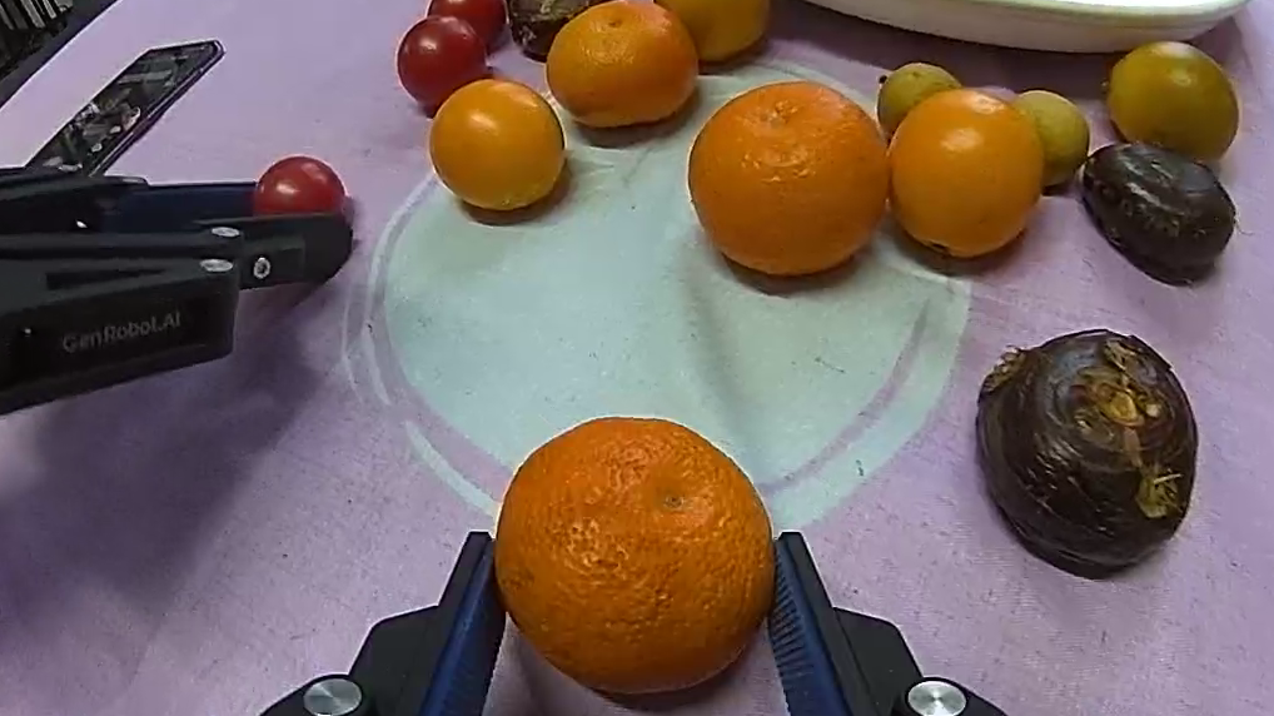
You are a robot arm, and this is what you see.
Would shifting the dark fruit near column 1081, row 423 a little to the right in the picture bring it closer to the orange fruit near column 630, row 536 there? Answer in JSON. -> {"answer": "no"}
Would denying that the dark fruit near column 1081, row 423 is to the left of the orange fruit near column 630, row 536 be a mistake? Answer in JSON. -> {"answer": "no"}
